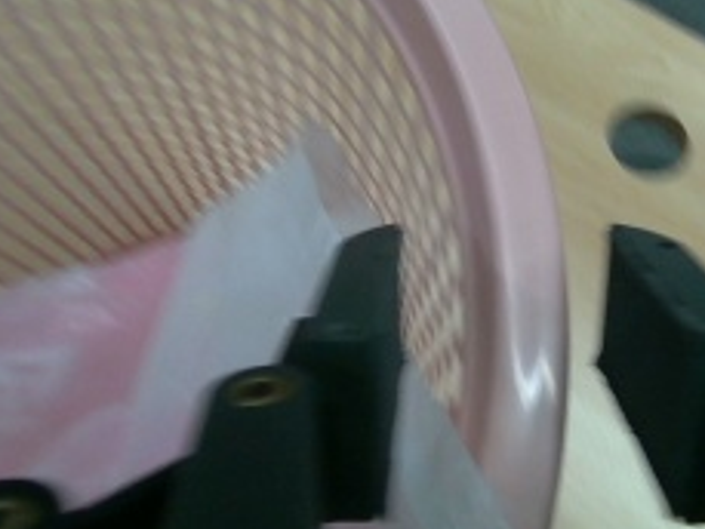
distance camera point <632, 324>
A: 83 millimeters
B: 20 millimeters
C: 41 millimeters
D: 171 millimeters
A: 83 millimeters

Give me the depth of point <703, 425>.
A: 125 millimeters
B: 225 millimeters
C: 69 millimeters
C: 69 millimeters

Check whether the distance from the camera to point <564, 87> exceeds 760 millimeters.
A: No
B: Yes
A: No

